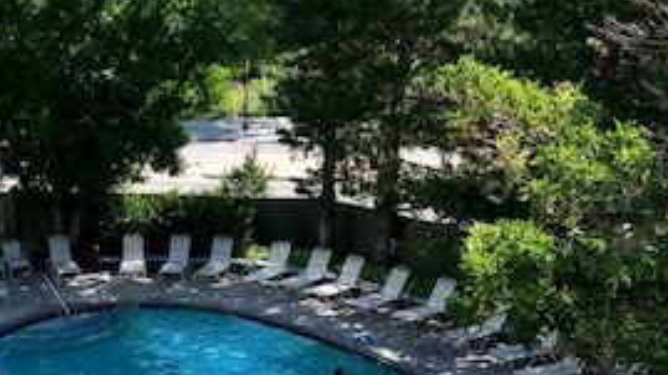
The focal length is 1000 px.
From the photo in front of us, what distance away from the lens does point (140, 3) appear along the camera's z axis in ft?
67.4

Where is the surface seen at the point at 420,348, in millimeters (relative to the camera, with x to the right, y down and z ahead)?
(1567, 2958, 18502)

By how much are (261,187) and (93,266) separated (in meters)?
5.13

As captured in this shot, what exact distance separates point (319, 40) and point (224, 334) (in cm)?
649

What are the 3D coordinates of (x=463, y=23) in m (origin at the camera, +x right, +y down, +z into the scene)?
(2.60, -3.34, 21.31)

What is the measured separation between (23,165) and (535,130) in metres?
14.2

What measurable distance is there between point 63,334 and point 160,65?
232 inches

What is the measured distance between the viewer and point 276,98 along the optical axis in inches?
858

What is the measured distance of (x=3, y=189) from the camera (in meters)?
23.7

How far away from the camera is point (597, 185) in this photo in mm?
9146

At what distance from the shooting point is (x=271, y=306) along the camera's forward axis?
20457mm

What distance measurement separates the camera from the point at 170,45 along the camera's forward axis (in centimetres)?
2099

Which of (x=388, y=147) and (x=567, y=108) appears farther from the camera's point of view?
(x=388, y=147)

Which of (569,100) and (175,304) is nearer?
(569,100)

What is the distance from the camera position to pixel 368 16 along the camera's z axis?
2076 cm

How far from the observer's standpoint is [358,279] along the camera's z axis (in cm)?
2148

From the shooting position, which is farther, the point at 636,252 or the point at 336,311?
the point at 336,311

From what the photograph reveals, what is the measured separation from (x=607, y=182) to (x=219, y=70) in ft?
47.0

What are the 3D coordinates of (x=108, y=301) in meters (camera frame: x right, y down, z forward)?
(-4.67, 2.36, 20.32)

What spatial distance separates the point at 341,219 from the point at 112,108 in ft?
20.3

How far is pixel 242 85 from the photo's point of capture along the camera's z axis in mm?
53621
